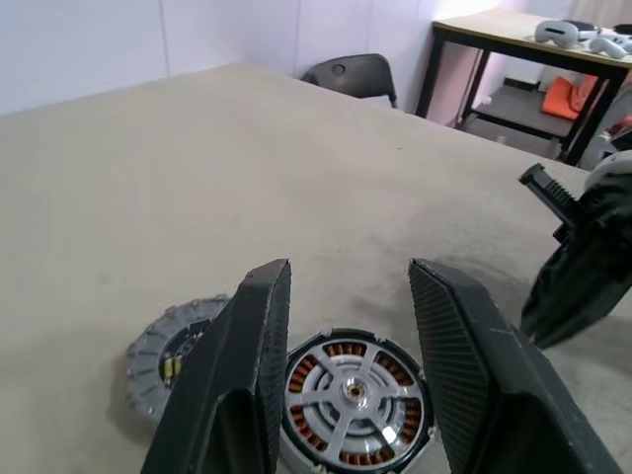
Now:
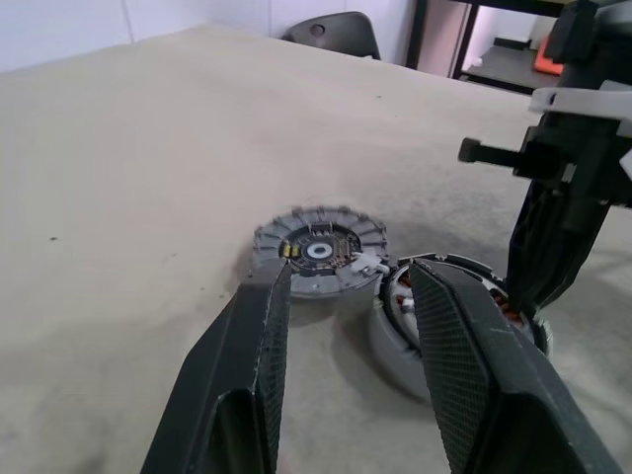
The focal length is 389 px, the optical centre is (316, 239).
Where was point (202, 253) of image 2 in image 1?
hidden
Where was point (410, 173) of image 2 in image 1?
[433, 236]
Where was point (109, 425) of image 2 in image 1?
out of view
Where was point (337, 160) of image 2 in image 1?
[365, 218]
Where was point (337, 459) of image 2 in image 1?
out of view
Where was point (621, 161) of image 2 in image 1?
out of view
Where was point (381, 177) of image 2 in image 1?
[407, 239]
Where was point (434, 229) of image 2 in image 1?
hidden
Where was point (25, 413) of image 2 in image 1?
out of view
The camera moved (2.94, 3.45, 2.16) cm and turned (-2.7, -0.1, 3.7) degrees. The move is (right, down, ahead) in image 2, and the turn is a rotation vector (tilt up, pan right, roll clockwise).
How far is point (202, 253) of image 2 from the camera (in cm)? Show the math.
Match in image 1: hidden, so can't triangulate
Depth by eye ~ 27.0 cm
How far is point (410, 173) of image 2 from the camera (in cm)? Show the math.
Match in image 1: (433, 236)
Lens distortion: small
Corrected for the turn = (433, 236) rotated by (2.7, 0.1, -3.7) degrees = (433, 210)
Parallax in y = 210 - 173 = 37 px
Pixels from centre = 210 - 239 = -29 px
Depth = (focal length * move down - pixels from centre * move ahead) / parallax = (389 * 3.45 - (-29) * 2.16) / 37 = (1342.05 - (-62.64)) / 37 = 1404.69 / 37 = 38.0 cm
